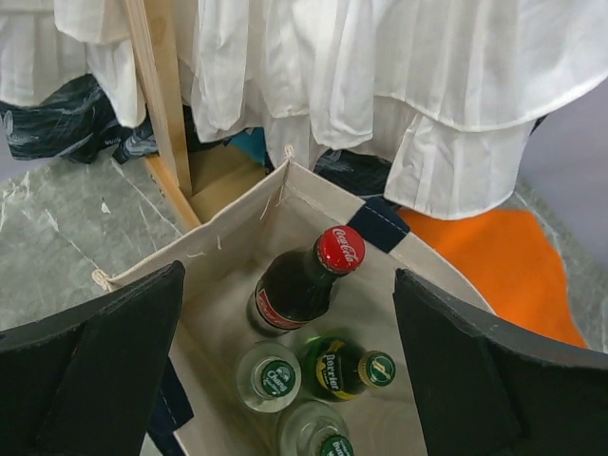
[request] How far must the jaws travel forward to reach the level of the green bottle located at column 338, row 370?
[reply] 3.5 cm
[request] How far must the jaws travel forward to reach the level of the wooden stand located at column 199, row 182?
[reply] 28.4 cm
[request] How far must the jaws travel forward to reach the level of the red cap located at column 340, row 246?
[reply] 4.6 cm
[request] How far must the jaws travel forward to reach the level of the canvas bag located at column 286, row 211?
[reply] 12.2 cm
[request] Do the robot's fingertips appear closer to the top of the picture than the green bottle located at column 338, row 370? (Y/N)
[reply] Y
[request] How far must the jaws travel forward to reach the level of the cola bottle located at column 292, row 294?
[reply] 5.8 cm
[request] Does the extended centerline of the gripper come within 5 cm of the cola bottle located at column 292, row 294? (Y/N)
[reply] N
